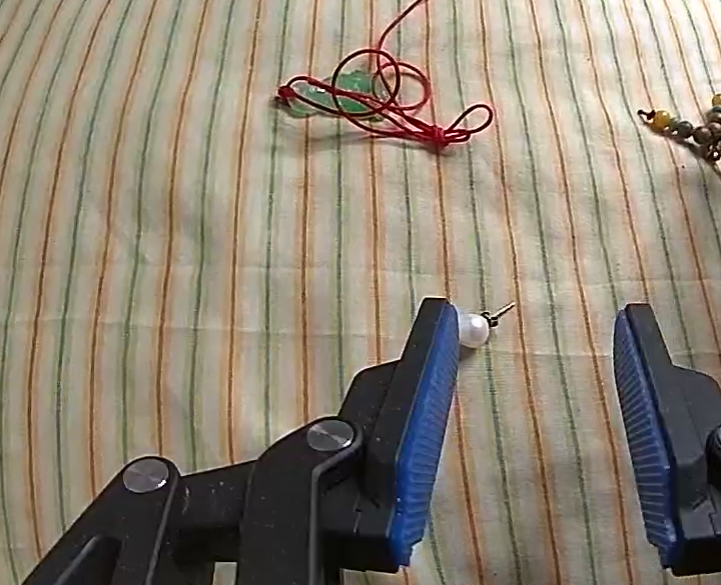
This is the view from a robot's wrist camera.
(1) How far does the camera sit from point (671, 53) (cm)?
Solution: ~18.0 cm
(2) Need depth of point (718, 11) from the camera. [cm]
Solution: ~18.7 cm
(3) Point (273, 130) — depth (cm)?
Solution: ~16.5 cm
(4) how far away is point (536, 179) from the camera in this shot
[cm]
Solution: ~16.4 cm
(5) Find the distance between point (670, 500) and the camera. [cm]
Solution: ~7.0 cm
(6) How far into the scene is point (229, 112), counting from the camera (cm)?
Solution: ~16.6 cm
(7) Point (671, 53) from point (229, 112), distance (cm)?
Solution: ~14.8 cm
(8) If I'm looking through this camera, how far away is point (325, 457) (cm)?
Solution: ~8.3 cm
